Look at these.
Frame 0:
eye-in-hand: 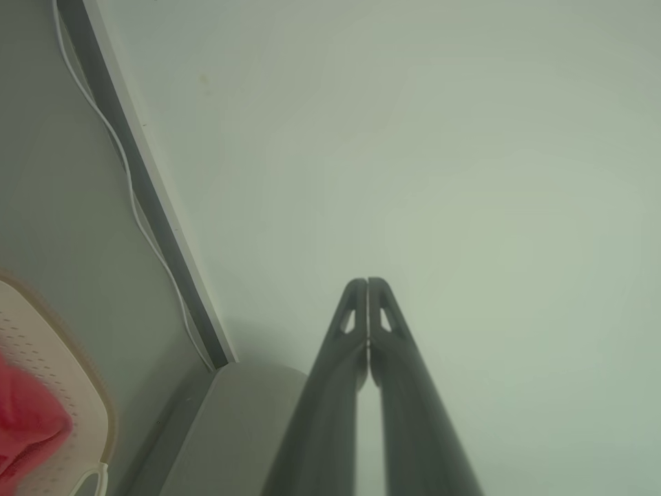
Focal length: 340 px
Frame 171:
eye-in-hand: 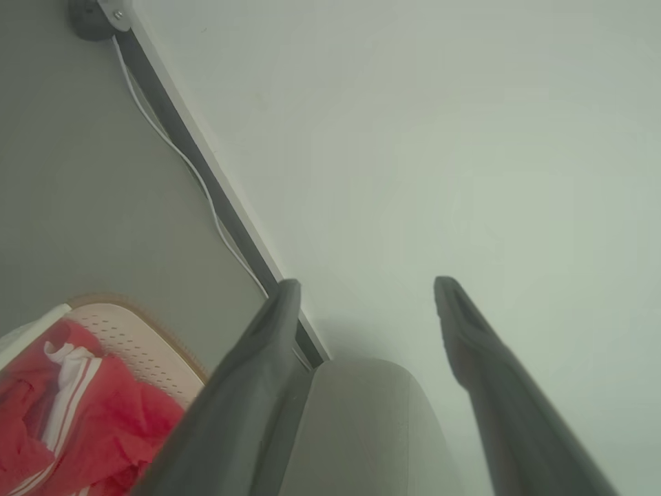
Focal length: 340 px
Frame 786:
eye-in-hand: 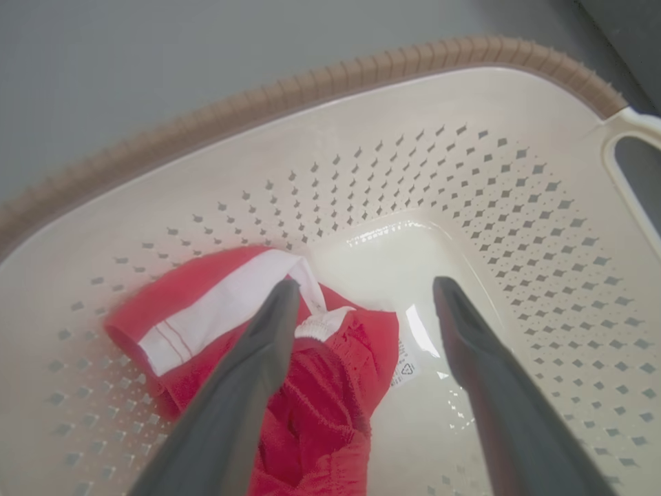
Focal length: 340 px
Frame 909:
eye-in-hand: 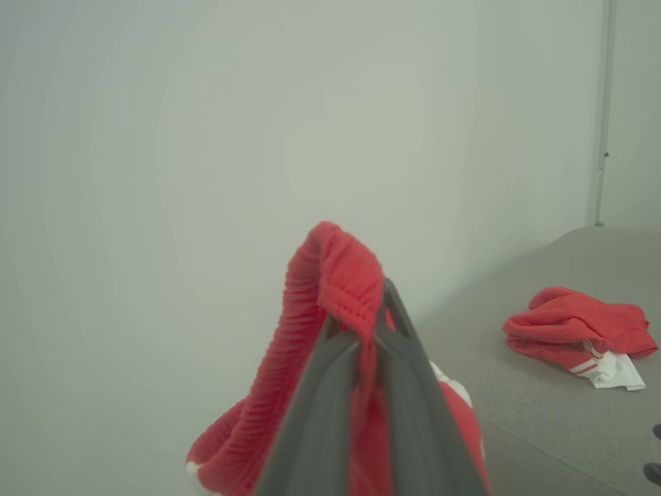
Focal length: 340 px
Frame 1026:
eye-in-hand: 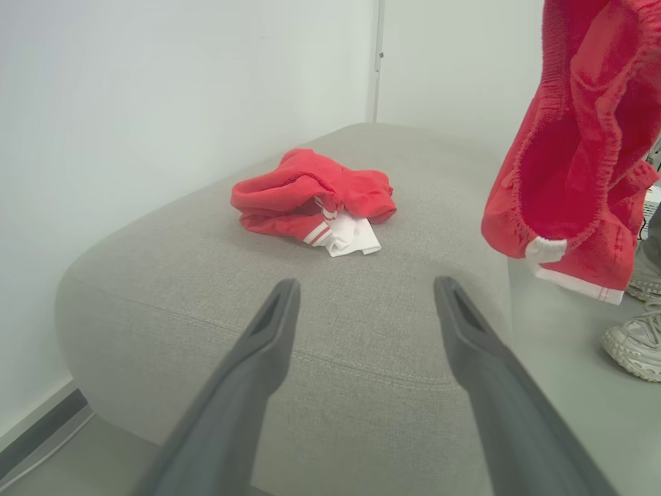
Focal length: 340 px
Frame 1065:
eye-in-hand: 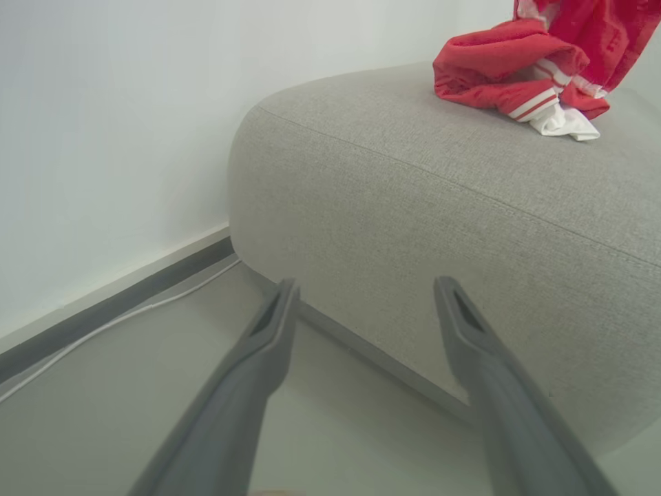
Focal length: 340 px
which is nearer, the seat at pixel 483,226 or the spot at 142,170 The seat at pixel 483,226 is the nearer one.
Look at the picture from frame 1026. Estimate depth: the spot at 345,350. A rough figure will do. Close to 12 inches.
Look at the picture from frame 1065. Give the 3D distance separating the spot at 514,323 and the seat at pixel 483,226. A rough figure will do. approx 4 inches
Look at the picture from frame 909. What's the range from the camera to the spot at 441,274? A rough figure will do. Approximately 35 inches.
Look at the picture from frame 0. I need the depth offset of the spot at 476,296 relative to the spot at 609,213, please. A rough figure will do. By about 6 inches.
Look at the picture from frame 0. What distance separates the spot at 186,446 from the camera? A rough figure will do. It's 25 inches away.
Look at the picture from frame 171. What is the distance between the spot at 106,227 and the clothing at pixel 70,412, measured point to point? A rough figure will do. It's about 11 inches.
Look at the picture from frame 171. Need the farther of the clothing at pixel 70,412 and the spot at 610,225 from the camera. The spot at 610,225, I'd say.
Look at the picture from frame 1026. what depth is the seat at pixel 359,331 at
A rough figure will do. 12 inches or so.
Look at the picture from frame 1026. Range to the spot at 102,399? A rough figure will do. Estimated at 18 inches.
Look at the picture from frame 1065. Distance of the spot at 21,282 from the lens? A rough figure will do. About 18 inches from the camera.
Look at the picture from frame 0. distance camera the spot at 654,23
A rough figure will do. The depth is 17 inches.
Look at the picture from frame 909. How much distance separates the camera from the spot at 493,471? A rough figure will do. 15 inches.
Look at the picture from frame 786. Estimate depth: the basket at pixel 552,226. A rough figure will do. I'd say 7 inches.
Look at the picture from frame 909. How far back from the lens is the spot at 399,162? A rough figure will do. Somewhere near 28 inches.
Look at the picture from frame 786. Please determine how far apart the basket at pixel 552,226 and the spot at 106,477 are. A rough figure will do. Around 11 inches.
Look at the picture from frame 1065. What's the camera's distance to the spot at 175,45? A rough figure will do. Close to 18 inches.
